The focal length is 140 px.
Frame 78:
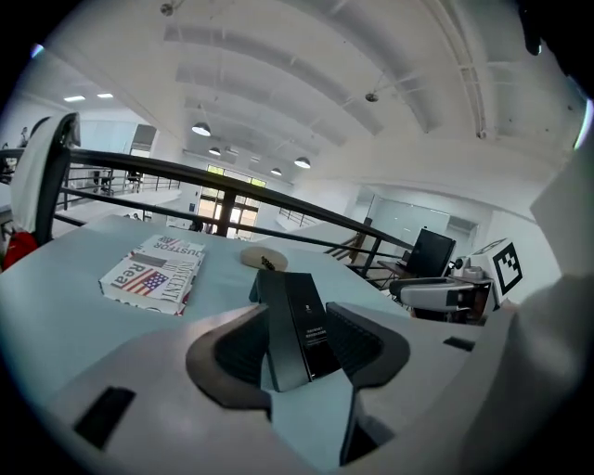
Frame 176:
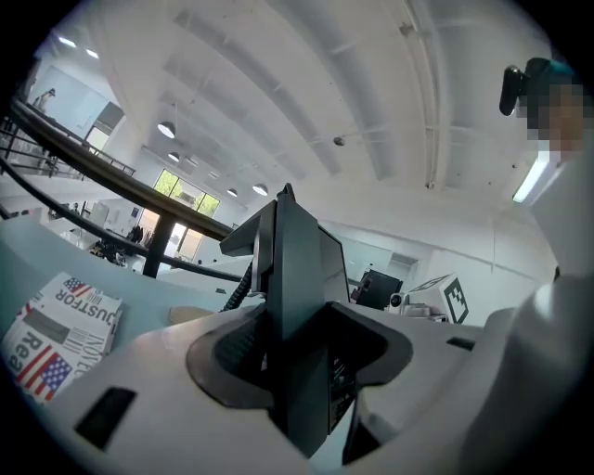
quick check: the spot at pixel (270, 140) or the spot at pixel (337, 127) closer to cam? spot at pixel (337, 127)
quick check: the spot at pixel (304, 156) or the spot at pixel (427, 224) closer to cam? spot at pixel (427, 224)
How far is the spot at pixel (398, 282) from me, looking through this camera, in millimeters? 1239
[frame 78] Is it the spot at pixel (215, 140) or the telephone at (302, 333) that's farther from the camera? spot at pixel (215, 140)
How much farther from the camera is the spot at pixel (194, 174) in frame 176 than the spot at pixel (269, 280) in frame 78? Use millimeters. 4658
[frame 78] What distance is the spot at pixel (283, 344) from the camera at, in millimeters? 168
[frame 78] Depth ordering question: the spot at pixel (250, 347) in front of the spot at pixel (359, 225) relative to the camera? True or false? True
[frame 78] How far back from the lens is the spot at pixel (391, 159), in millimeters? 2863
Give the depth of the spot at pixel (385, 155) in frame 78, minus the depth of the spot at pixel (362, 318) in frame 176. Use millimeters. 2923
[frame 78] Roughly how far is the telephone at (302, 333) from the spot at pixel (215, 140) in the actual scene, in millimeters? 6902
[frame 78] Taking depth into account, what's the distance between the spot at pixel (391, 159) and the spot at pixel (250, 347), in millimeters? 4164
